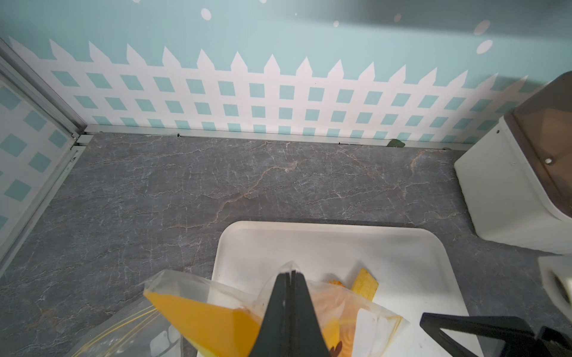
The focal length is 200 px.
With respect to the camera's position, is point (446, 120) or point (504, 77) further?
point (446, 120)

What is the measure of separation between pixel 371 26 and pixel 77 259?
1.865 ft

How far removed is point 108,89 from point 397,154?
0.623m

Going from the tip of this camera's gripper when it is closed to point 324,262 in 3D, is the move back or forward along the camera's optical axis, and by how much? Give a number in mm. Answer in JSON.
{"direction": "forward", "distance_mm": 232}

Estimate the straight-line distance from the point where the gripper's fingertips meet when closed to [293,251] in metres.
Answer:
0.248

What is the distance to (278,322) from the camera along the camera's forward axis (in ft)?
0.216

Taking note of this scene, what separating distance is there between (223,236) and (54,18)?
1.316ft

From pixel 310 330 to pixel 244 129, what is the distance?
45.8 centimetres

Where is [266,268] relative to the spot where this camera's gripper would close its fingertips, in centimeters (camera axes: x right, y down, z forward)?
(-3.6, 9.0, 22.1)

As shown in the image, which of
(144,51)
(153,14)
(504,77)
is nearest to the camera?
(153,14)

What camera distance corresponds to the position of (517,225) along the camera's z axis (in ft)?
1.010

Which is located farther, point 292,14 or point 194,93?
point 194,93

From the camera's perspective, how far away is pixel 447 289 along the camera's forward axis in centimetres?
32.0

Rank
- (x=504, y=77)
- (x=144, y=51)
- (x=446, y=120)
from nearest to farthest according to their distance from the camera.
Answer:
1. (x=144, y=51)
2. (x=504, y=77)
3. (x=446, y=120)

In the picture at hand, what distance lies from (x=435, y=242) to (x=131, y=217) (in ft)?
1.739

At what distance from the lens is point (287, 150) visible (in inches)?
17.45

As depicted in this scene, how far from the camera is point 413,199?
1.328 feet

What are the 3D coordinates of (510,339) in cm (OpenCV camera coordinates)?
(19.2, 13.6, 17.4)

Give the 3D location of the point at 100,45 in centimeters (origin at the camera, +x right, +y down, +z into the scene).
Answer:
(-31.2, -19.9, 33.1)

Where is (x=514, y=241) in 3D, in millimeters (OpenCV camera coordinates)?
(389, 111, 344)

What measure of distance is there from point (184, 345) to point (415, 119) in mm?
582

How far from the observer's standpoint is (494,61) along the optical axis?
36.2 cm

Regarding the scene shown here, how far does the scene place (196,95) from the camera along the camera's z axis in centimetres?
40.7

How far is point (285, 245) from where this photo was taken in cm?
33.6

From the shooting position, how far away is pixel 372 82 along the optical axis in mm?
394

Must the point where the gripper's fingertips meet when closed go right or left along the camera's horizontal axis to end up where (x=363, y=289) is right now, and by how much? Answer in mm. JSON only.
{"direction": "right", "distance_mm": 111}
